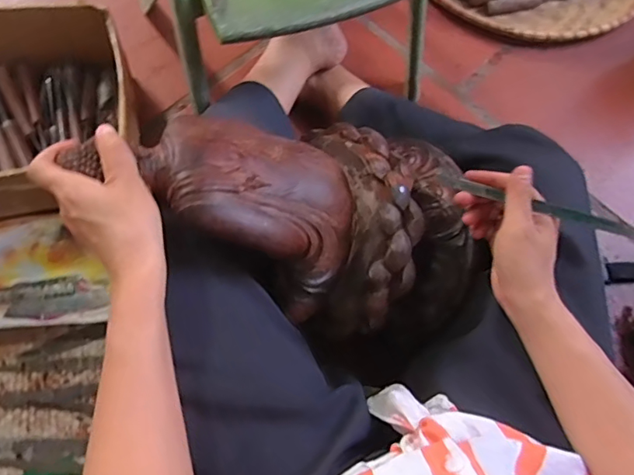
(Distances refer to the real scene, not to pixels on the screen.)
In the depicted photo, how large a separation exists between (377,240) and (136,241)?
0.22 m

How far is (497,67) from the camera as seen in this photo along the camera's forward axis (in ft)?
2.73

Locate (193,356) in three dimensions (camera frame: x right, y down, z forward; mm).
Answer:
(-102, 95, 431)

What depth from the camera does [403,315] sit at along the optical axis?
0.55 m

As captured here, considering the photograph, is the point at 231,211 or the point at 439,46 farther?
the point at 439,46

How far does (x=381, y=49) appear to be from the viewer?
820mm

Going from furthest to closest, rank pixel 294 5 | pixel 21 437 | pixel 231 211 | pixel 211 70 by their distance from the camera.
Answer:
pixel 211 70 > pixel 21 437 > pixel 294 5 > pixel 231 211

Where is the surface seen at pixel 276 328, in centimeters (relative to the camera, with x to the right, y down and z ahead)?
(-3.8, 8.0, 48.3)

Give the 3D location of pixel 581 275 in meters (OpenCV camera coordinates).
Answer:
(0.242, 0.032, 0.503)

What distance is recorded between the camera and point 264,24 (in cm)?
52.5

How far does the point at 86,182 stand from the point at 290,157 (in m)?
0.18

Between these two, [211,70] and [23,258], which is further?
[211,70]

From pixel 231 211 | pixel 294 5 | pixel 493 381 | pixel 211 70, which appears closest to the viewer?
pixel 231 211

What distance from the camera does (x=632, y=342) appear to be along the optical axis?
0.72m

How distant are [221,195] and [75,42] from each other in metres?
0.43

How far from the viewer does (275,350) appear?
471 mm

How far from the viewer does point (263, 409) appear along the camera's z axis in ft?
1.45

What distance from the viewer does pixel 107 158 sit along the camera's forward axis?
0.39m

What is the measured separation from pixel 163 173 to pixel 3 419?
41.8 cm

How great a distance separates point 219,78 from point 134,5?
195 millimetres

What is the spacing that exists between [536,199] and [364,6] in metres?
0.27

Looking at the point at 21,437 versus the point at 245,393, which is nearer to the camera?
the point at 245,393

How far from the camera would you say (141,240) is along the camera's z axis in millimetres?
376
